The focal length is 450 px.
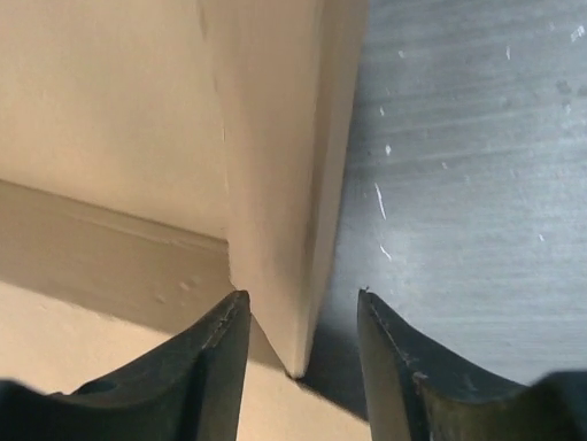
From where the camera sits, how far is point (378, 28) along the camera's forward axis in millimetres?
196

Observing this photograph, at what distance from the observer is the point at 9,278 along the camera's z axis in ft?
0.734

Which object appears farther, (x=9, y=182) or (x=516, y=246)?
(x=9, y=182)

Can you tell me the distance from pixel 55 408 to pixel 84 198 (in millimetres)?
243

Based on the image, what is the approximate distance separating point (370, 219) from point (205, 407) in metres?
0.150

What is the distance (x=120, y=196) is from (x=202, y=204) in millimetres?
51

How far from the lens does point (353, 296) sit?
0.238 metres

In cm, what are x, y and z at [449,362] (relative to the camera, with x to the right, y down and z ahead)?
(3.0, 2.7, 8.5)

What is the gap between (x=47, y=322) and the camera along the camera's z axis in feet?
0.734

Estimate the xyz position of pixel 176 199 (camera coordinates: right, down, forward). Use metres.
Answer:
(-0.063, -0.011, 0.245)

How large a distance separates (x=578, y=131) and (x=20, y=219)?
28.4 cm

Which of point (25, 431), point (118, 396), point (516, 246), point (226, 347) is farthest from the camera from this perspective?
point (516, 246)

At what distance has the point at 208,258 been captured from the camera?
237 millimetres

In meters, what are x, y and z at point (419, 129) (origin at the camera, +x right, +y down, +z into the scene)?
(0.057, -0.041, 0.203)

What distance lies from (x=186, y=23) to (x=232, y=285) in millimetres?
126

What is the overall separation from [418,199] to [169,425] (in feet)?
0.560

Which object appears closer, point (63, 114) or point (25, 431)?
point (25, 431)

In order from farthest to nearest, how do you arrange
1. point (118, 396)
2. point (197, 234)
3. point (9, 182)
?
point (9, 182)
point (197, 234)
point (118, 396)

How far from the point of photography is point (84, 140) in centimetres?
25.0

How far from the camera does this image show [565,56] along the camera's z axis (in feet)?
0.591

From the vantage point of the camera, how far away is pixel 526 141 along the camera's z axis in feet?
0.633

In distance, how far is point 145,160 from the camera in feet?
0.798

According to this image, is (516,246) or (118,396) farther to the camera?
(516,246)
